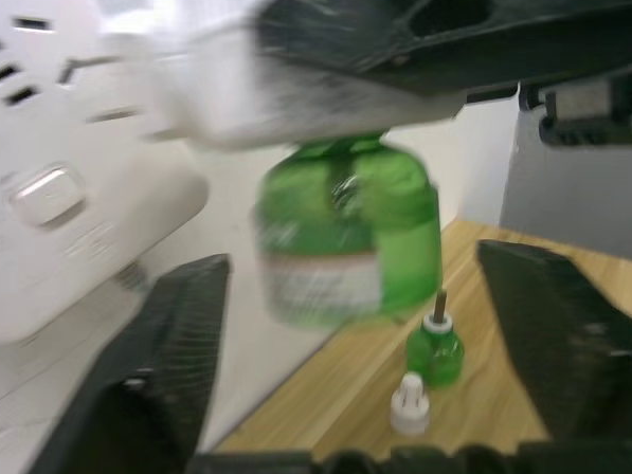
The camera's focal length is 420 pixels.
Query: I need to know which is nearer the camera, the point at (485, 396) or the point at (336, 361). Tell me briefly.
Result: the point at (485, 396)
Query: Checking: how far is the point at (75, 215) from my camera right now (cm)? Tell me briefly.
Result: The point at (75, 215) sits about 12.6 cm away.
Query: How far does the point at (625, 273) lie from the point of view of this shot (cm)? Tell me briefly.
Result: Roughly 44.3 cm from the viewpoint.
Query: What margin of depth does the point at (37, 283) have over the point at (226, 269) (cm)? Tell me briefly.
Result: The point at (37, 283) sits 2.6 cm further back.
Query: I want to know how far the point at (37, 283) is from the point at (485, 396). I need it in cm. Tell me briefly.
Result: Around 31.6 cm.
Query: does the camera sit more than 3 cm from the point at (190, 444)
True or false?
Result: True.
